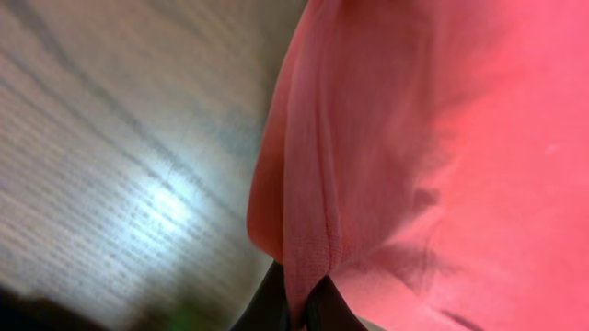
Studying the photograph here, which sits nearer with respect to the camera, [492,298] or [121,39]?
[121,39]

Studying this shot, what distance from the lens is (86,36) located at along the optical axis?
174 mm

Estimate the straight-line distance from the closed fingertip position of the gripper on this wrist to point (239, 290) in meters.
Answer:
0.136

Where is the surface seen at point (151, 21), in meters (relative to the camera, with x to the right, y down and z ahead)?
(-0.087, -0.087, 0.178)

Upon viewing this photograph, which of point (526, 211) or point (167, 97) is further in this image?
point (526, 211)

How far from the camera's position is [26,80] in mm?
173

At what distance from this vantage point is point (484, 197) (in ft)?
0.676

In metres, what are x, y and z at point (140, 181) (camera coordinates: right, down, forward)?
(-0.101, 0.010, 0.191)

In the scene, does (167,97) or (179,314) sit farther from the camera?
(179,314)

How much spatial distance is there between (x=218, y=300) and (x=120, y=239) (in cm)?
7.8

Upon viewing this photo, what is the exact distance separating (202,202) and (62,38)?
127mm

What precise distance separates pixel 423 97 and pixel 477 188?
7.4 cm

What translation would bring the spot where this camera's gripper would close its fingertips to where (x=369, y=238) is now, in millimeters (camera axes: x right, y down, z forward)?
(46, 12, 92)

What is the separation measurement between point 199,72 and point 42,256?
0.155 metres

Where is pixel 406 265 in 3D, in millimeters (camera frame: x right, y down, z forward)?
(72, 65, 195)

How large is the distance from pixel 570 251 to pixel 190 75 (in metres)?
0.299

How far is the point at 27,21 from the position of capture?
0.169 metres

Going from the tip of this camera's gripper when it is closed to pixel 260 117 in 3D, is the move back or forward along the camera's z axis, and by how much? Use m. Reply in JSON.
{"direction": "forward", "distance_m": 0.101}

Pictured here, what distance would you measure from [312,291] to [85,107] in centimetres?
18.5

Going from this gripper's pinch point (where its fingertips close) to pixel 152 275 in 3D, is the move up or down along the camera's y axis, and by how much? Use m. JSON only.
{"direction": "down", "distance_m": 0.041}

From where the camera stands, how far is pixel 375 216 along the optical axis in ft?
0.616

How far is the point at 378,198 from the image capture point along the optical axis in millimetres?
188

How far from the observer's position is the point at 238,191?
202 mm

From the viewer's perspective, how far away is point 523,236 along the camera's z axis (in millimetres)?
213

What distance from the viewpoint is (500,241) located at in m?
0.210
